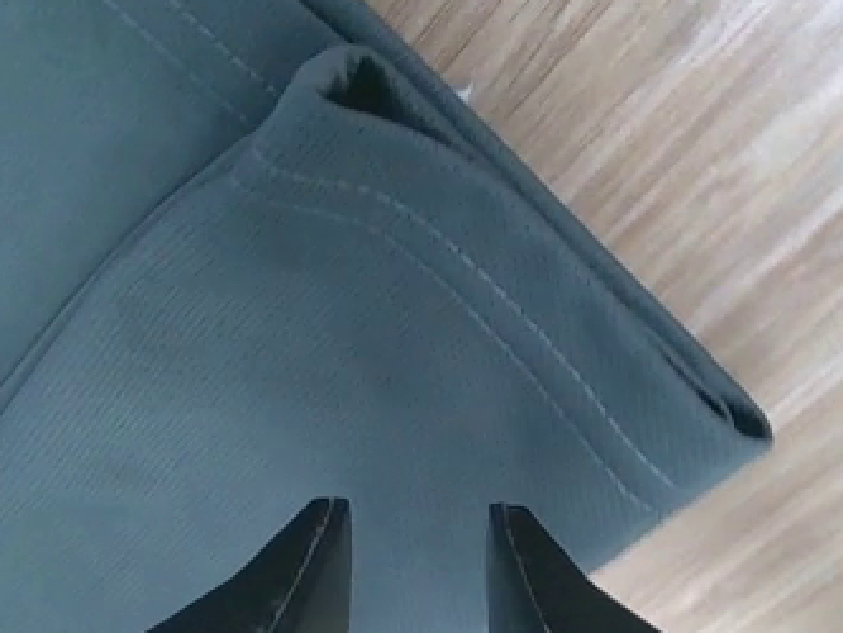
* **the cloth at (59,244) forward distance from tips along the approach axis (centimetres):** 4.3
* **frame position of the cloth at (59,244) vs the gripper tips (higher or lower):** higher
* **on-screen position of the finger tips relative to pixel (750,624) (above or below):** above
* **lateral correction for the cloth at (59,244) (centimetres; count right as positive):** -5.9
